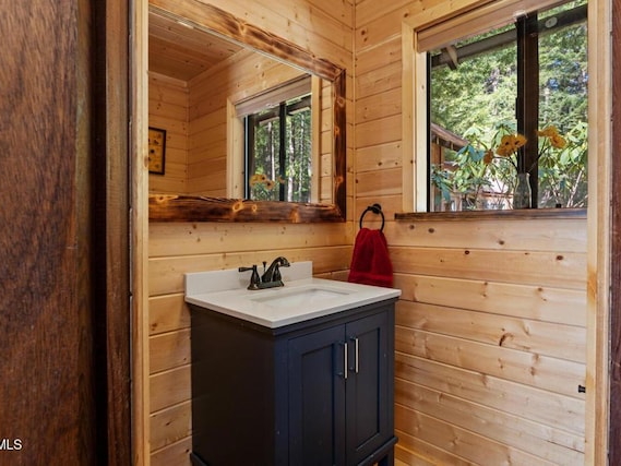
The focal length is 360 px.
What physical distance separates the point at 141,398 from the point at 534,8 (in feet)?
6.37

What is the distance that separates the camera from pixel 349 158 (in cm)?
205

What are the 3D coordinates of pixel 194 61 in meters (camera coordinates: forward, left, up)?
(1.47, 0.46, 0.69)

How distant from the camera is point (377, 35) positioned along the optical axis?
6.42ft

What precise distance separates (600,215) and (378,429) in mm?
1338

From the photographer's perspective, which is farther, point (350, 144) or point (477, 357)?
point (350, 144)

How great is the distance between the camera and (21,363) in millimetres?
392

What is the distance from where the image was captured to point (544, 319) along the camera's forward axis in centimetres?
141

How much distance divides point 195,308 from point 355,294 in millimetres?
634

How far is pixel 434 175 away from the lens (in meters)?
1.85

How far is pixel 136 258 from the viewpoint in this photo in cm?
49

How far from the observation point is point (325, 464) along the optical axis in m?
1.27

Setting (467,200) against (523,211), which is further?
(467,200)

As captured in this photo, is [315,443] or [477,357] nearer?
[315,443]

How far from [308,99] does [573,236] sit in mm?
1342

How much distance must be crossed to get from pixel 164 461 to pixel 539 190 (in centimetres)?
185

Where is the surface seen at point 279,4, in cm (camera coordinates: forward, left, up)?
(174, 14, 110)

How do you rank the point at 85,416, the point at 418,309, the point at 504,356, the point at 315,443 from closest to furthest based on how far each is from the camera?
the point at 85,416, the point at 315,443, the point at 504,356, the point at 418,309

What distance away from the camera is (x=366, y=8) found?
2.02 m

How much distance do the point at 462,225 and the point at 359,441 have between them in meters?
1.01

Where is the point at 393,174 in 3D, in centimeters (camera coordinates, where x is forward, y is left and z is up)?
(188, -44, 31)

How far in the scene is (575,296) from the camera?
1323mm

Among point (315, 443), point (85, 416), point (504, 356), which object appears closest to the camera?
point (85, 416)
